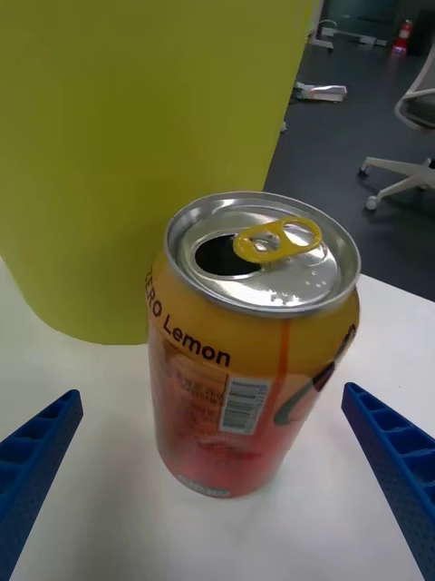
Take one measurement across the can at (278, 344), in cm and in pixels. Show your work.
Actual size ~ 5.9 cm
Edges: (149, 344), (349, 344)
Size in pixels = 349 - 149 = 200 px
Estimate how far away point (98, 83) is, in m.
0.111
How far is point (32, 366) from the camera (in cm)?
21.1
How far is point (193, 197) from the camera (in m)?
0.157
